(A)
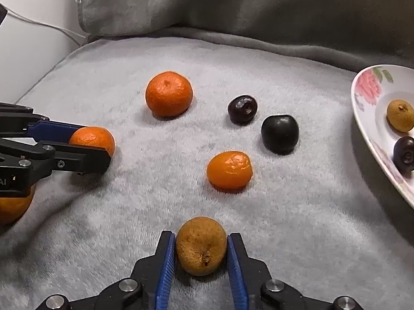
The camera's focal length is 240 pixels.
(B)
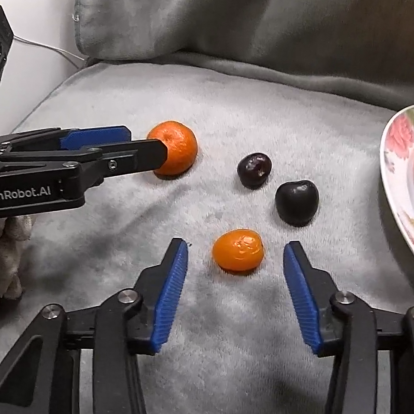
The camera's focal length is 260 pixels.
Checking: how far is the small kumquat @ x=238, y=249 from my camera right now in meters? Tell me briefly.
The camera depth at the small kumquat @ x=238, y=249 is 0.135 m.
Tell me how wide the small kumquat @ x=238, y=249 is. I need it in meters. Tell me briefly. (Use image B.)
The true width of the small kumquat @ x=238, y=249 is 0.029 m.
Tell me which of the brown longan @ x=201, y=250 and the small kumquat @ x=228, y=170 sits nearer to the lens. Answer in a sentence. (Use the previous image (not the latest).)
The brown longan @ x=201, y=250 and the small kumquat @ x=228, y=170 differ in depth, and the closer of them is the brown longan.
